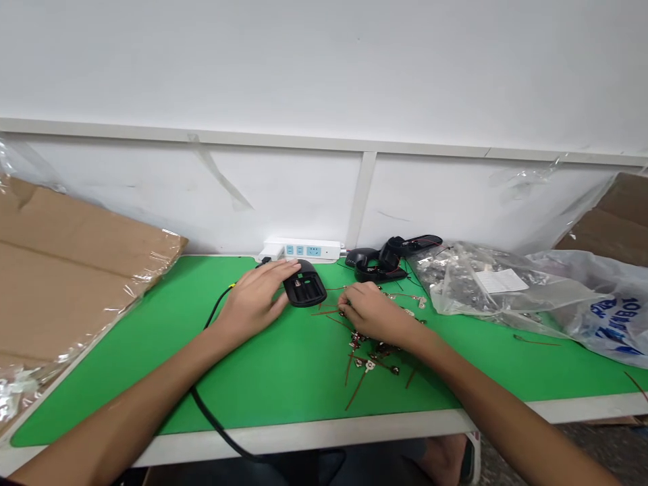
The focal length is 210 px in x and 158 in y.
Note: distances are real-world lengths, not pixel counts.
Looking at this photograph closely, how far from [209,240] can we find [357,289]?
0.397 metres

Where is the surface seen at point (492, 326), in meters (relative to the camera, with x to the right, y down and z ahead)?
(0.310, 0.205, 0.376)

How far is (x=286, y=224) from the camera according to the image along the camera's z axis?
51.7cm

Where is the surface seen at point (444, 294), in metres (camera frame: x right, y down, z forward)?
(0.236, 0.133, 0.405)

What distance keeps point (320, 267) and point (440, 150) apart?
391mm

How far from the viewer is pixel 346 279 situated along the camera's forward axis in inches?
18.72

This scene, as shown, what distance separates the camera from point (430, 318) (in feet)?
1.287

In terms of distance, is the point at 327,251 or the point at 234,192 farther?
the point at 327,251

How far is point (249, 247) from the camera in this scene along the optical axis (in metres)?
0.563

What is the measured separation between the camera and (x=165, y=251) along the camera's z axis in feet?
1.374

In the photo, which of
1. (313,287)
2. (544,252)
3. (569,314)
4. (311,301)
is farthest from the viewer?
(544,252)

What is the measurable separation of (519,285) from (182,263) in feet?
2.345

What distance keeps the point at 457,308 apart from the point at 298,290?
295 millimetres

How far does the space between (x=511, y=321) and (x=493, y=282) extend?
94 millimetres

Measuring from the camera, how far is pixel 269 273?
1.056 feet

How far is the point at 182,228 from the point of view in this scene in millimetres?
506

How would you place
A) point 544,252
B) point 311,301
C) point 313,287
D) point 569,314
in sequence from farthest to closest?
point 544,252, point 569,314, point 313,287, point 311,301

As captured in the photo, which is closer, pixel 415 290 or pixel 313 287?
pixel 313 287

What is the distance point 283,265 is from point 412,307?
27.3cm

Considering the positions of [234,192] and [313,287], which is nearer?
[313,287]

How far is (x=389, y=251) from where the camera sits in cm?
49.1

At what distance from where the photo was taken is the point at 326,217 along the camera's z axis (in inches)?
19.68

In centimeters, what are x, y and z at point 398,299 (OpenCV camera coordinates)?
(15.0, 15.0, 42.0)
